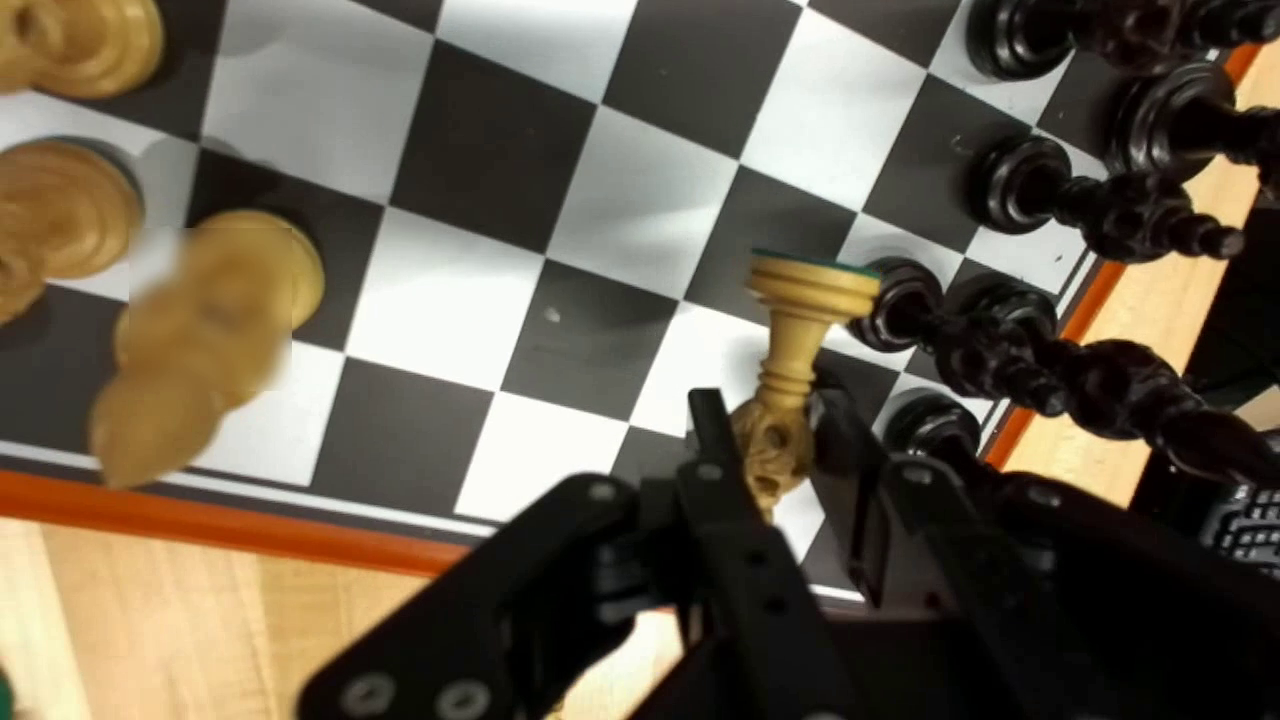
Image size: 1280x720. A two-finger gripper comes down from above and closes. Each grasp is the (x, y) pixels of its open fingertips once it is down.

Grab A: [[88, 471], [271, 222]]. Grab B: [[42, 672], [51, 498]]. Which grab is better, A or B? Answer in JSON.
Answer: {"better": "A", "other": "misses"}

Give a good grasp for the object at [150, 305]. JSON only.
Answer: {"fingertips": [[84, 308], [290, 421]]}

